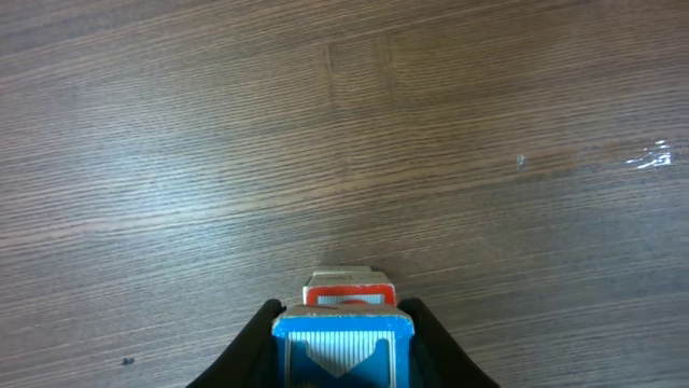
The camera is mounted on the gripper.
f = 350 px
Prompt: distance from camera to the tower seen at <345, 322>? (Unit: inches) Reply in plain English.
Response: About 3.0 inches.

Prompt: Depth order question: does the wooden bench seen at <431, 128> come after the blue-bordered cube seen at <342, 350> going away from the camera? Write 1 for yes and 0 for no.
Response: 1

Prompt: Checking: how far is the spot at pixel <380, 362> from my camera right now? (Unit: inches) Reply in plain English.
Response: That's 2.9 inches.

Prompt: Please compute the straight-line distance between the blue-bordered cube seen at <342, 350> and the wooden bench seen at <431, 128>. (Unit: inches) Reply in plain English.
Response: My estimate is 6.5 inches.

Prompt: What depth does the camera see the spot at pixel <27, 321> at? (Unit: inches) Reply in plain English.
Response: Depth: 8.3 inches.

Prompt: What is the distance between the spot at pixel <388, 25> and the tower seen at <345, 322>, measured point to point? (Unit: inches) Reply in plain English.
Response: Best guess: 7.8 inches.

